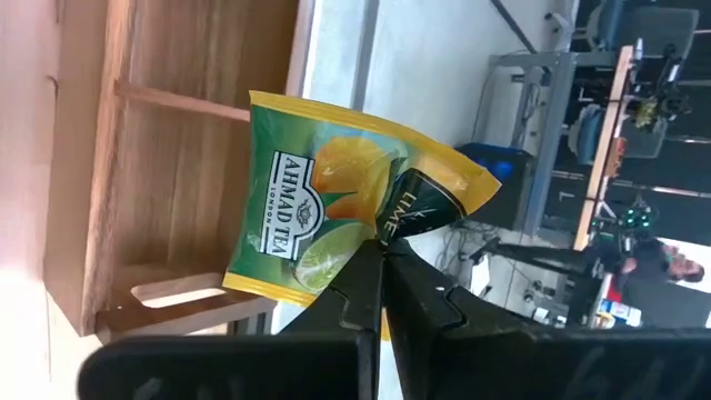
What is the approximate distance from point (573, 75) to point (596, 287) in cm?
142.1

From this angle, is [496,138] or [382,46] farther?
[496,138]

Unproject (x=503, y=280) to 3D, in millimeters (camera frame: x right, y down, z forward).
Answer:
(1467, 805, 3535)

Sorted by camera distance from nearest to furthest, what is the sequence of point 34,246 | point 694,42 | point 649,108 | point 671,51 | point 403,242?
point 403,242, point 34,246, point 649,108, point 671,51, point 694,42

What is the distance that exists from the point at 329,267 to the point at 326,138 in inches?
1.49

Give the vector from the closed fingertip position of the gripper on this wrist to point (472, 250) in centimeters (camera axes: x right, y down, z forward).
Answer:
(92.2, 39.2, 273.6)

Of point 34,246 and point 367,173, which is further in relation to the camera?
point 34,246

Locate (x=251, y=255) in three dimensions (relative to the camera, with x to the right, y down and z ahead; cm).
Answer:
(-3.1, 1.7, 10.9)

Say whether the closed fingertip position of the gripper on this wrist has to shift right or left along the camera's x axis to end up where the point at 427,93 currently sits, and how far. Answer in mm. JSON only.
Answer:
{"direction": "right", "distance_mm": 384}

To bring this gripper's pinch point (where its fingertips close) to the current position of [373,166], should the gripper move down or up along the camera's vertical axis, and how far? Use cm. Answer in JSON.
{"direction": "up", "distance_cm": 2.8}

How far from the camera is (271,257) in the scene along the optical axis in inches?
4.27

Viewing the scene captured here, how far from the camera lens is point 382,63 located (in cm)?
161.3

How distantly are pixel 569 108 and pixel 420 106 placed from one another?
1.180m

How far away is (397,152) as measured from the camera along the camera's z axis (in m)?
0.102

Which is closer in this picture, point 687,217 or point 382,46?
point 382,46

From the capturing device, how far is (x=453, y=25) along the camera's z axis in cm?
201.6

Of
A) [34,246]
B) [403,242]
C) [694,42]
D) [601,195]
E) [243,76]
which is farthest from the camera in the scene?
[694,42]

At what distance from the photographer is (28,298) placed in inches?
5.71

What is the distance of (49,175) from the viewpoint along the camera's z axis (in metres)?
0.141

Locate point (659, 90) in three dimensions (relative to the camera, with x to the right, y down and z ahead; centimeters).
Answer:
(193.1, -68.1, 226.3)

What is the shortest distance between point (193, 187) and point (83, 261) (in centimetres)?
8.5

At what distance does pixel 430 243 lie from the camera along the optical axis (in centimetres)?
240.9

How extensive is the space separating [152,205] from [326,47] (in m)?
1.283

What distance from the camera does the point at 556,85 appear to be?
2294 millimetres

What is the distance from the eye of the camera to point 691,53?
2976 millimetres

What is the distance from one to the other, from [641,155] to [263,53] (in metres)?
2.891

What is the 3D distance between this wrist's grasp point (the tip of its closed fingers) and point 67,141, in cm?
12.9
